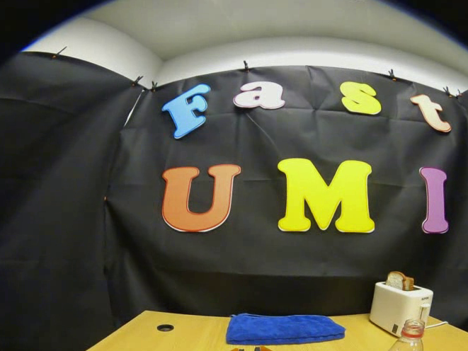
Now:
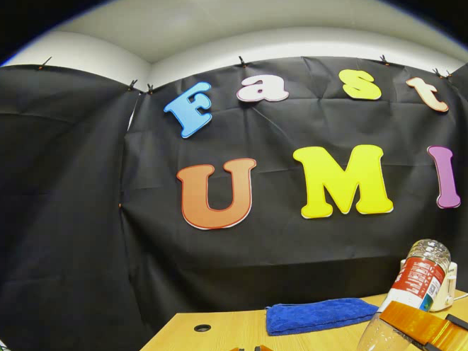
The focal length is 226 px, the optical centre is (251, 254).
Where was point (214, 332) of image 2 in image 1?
[176, 333]
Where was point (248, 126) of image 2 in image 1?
[238, 132]
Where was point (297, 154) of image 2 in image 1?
[282, 165]
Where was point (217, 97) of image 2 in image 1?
[214, 100]
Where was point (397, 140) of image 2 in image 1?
[389, 158]
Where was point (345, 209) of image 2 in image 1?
[323, 225]
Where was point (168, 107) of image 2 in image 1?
[166, 107]
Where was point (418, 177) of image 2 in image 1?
[405, 198]
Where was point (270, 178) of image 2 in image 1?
[252, 187]
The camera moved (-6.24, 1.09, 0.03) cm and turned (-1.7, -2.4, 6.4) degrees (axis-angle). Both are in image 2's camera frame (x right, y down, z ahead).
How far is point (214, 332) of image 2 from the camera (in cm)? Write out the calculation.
Same point in image 1: (176, 333)
Lens distortion: too large to triangulate
Estimated depth ≈ 59.6 cm
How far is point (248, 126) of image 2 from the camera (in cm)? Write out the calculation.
Same point in image 1: (238, 132)
Lens distortion: too large to triangulate
Estimated depth ≈ 76.1 cm
